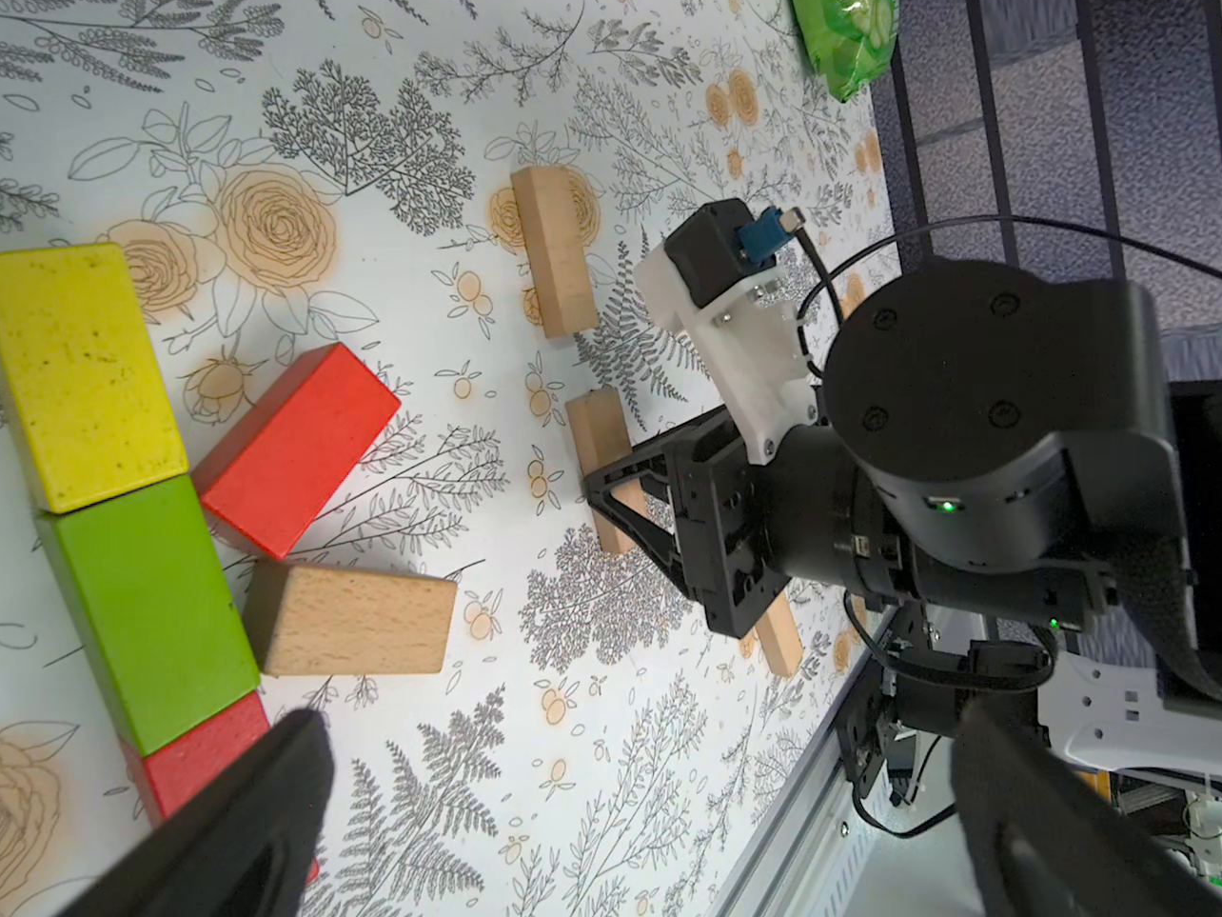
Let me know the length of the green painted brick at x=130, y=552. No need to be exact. about 60 mm
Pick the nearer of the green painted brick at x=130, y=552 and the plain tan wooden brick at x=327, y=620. the green painted brick
